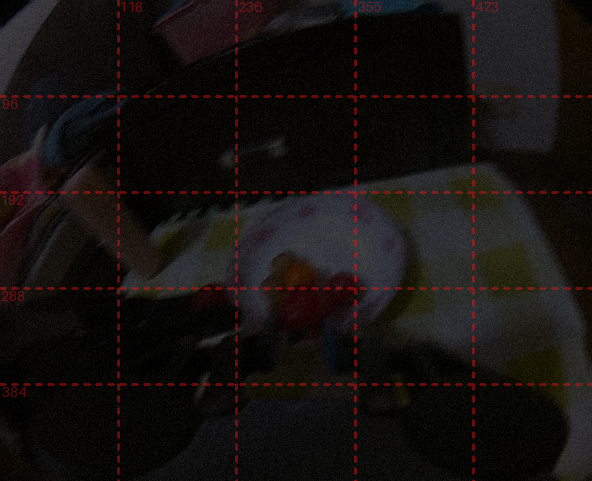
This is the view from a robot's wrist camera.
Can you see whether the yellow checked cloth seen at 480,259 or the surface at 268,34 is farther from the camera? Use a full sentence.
Between the yellow checked cloth seen at 480,259 and the surface at 268,34, the greater distance from the camera belongs to the surface at 268,34.
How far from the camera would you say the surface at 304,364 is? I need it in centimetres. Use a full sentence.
The range from the camera to the surface at 304,364 is 23.4 cm.
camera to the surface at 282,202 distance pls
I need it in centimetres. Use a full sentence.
As far as I can tell, the surface at 282,202 is 38.6 cm from the camera.
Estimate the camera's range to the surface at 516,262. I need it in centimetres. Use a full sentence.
Seen from the camera, the surface at 516,262 lies at a depth of 20.8 cm.
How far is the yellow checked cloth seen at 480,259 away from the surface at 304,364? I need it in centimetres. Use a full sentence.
Going straight from the yellow checked cloth seen at 480,259 to the surface at 304,364 covers 19.8 cm.
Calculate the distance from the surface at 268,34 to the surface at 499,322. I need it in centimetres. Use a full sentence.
The distance separating the surface at 268,34 and the surface at 499,322 is roughly 46.4 cm.
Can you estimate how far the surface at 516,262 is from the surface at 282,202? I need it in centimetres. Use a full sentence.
In the real scene, the surface at 282,202 and the surface at 516,262 are separated by 30.7 cm, point to point.
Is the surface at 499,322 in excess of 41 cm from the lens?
No
